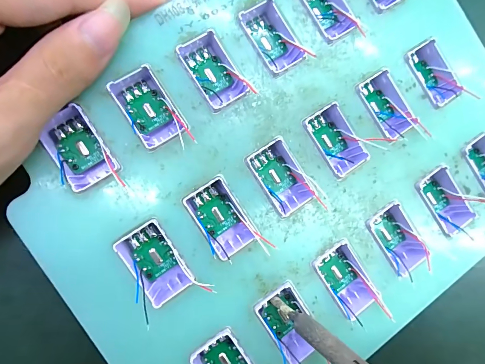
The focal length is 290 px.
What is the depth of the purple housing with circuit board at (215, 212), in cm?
12.7
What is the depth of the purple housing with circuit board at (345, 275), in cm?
13.3
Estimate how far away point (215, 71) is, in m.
0.123
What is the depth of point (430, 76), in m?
0.142
